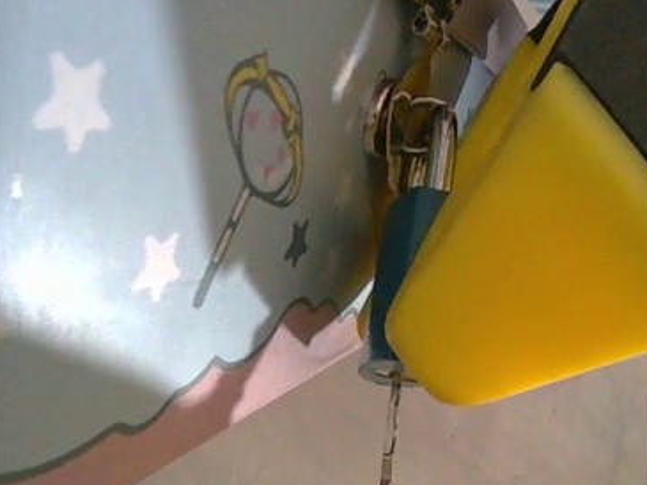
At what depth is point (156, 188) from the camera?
0.067 m

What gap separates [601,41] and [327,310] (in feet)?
0.172

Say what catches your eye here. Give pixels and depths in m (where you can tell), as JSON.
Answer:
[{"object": "tin", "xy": [34, 176]}, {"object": "padlock", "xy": [401, 238], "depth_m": 0.092}]

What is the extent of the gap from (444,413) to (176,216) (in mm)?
249

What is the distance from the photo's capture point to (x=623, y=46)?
7.1 centimetres

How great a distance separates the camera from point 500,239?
0.250ft

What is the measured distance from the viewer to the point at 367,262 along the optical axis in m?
0.109

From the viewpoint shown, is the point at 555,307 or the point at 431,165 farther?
the point at 431,165

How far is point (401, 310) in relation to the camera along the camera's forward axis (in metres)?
0.083

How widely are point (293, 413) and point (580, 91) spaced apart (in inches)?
7.29

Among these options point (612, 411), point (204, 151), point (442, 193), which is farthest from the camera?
point (612, 411)

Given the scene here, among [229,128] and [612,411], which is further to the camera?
[612,411]

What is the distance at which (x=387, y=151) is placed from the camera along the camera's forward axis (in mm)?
101

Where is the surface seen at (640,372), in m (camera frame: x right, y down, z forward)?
(0.239, 0.098, 0.501)

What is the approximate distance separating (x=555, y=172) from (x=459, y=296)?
0.018 meters

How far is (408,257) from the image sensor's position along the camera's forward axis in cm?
9.0

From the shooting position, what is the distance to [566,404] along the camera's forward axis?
1.260 ft

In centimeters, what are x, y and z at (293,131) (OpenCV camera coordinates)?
(-0.3, -1.3, 8.4)
